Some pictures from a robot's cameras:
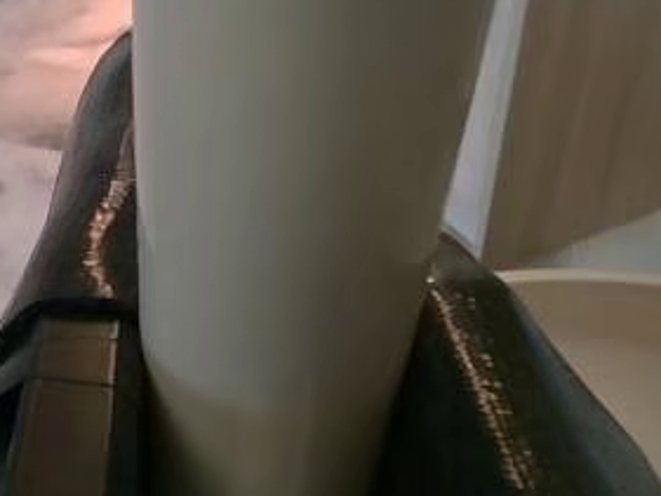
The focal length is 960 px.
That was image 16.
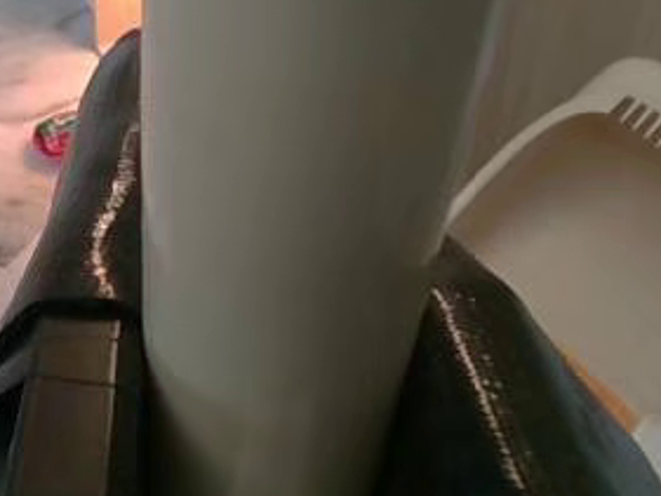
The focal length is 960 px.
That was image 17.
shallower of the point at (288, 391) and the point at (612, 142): The point at (288, 391).
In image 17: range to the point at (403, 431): 73 mm.
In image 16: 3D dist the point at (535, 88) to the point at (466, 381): 1039 mm.
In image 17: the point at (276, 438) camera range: 70 mm.
